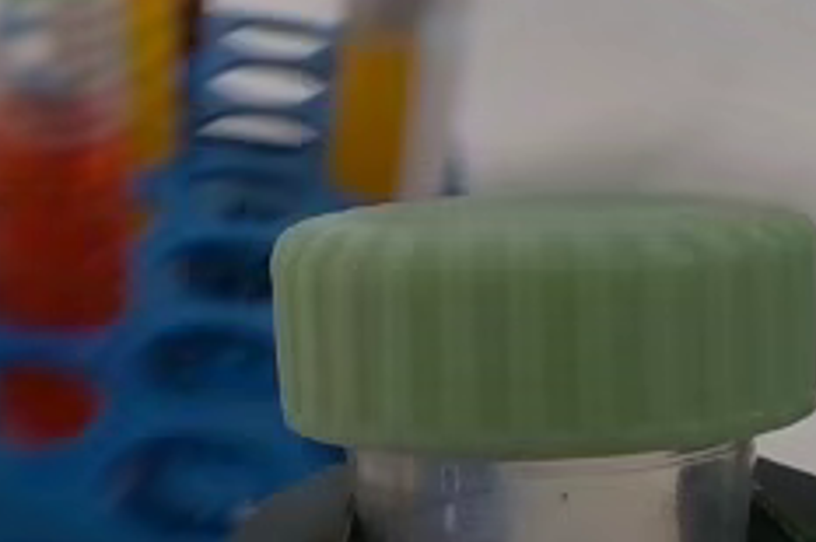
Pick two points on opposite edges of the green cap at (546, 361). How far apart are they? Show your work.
Actual size: about 1.4 cm
Opposite edges: (546, 197), (546, 456)
Size in pixels = 456 - 197 = 259 px
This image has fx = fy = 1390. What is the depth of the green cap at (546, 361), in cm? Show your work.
Depth = focal length * actual size / size in pixels = 1390 * 1.4 / 259 = 7.5 cm
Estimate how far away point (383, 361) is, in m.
0.074
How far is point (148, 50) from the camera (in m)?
0.297
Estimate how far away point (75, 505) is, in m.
0.207
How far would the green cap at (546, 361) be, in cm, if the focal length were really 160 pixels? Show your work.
Depth = focal length * actual size / size in pixels = 160 * 1.4 / 259 = 0.9 cm
